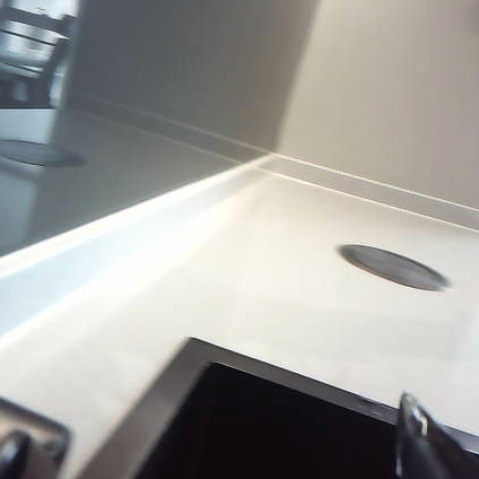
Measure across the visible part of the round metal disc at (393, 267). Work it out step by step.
True size ~ 16.5 cm
Opposite edges: (339, 249), (448, 285)
Apparent size = sqrt((448 - 339)**2 + (285 - 249)**2) = 115 px
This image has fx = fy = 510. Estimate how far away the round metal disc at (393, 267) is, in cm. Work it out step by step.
Distance from the camera = focal length * true size / apparent size = 510 * 16.5 / 115 = 73.2 cm
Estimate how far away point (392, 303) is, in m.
0.62
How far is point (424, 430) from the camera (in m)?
0.08
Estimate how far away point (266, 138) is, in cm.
117.2
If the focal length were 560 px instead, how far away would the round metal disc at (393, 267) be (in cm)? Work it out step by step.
Distance from the camera = focal length * true size / apparent size = 560 * 16.5 / 115 = 80.3 cm
